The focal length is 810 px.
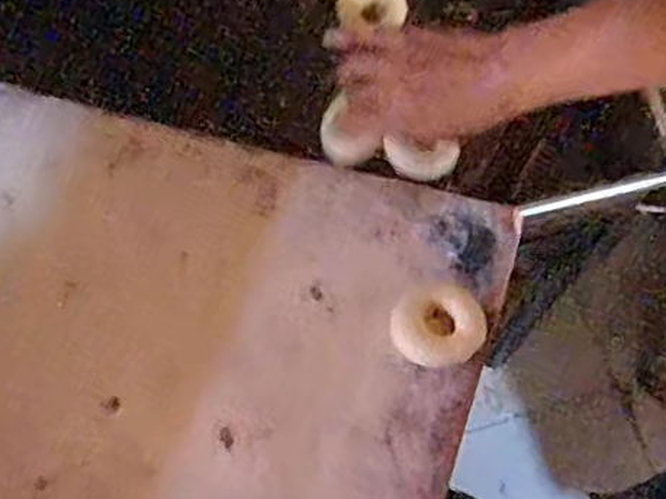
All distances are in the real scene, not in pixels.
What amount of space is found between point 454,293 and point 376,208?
0.113m

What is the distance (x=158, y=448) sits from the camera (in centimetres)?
60.9

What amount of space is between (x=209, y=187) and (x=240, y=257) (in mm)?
85

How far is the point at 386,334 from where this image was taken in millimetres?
643

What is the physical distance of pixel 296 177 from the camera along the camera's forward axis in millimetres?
752

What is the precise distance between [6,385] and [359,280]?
0.974ft

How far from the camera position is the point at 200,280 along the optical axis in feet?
2.270

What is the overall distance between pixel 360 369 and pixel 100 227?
0.898ft

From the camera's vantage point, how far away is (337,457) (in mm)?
600

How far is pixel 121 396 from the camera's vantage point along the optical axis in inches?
25.11

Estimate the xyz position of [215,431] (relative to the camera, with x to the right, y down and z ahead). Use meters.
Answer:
(-0.090, 0.140, 0.615)

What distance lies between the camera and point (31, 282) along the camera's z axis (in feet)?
2.303

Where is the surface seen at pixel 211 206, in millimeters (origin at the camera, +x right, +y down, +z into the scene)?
(-110, -37, 731)

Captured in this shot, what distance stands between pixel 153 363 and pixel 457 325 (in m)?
0.246

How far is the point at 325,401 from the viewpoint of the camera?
62.3 cm

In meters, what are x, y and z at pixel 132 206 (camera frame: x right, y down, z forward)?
(-0.183, -0.038, 0.737)

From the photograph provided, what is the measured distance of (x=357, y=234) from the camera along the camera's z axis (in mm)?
703

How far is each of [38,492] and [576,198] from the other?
0.501 metres
